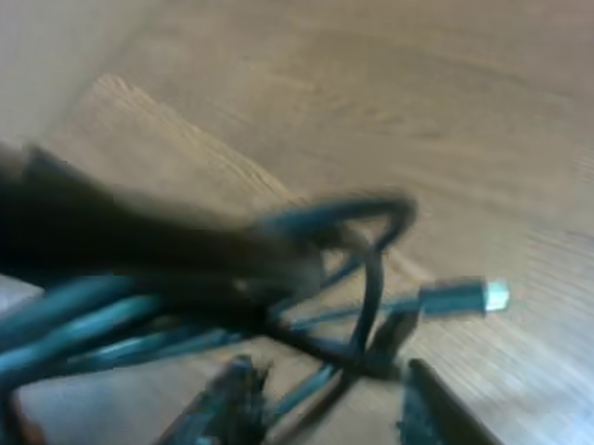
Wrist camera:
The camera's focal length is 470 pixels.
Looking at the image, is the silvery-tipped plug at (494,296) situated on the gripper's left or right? Right.
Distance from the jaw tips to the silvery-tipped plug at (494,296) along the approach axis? 22.1 cm.
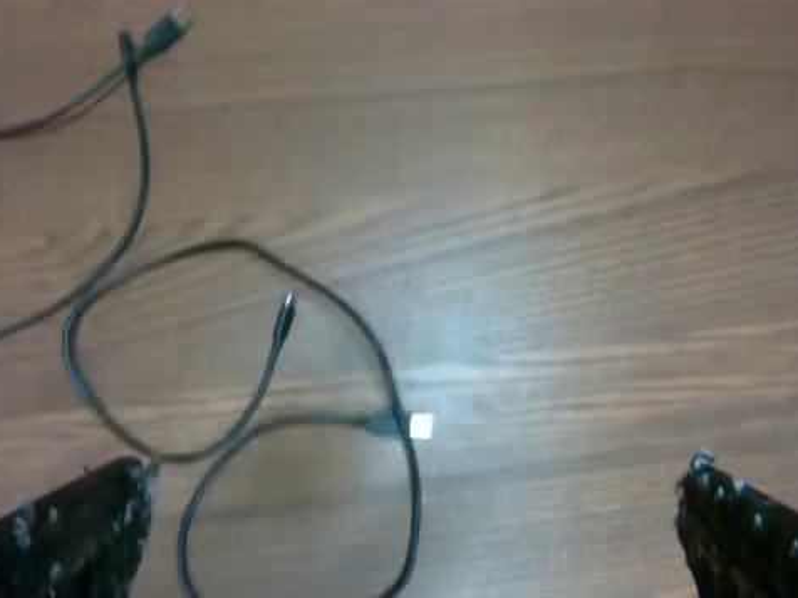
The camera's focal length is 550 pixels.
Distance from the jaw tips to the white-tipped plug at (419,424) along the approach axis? 21.6 cm.
